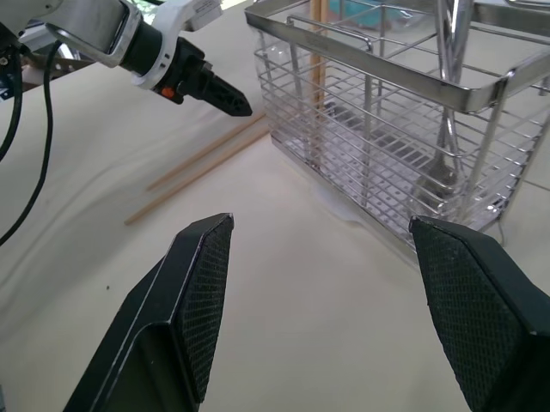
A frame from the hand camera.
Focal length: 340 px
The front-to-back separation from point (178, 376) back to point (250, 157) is 29.7 cm.
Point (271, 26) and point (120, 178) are 23.3 cm apart.
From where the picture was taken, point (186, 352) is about 6.1 cm away.
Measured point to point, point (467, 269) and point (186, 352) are 5.8 cm apart.
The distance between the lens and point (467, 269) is 7.0 cm.
